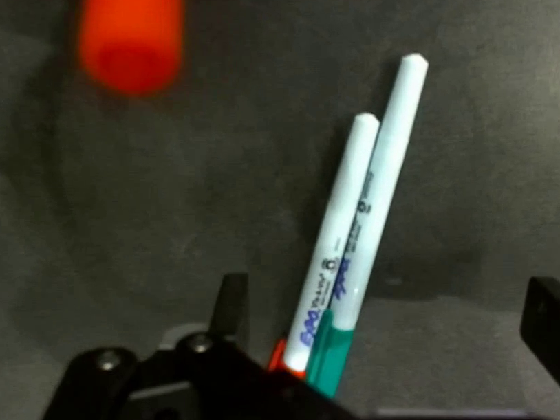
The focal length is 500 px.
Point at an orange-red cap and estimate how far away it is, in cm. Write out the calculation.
Location: (133, 18)
Endpoints: (79, 42), (182, 42)
Size in pixels = 182 - 79 = 103 px
True size: about 3.2 cm
Distance from the camera = focal length * true size / size in pixels = 500 * 3.2 / 103 = 15.5 cm
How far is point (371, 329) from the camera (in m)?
0.190
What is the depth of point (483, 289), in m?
0.183
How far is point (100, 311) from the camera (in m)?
0.190
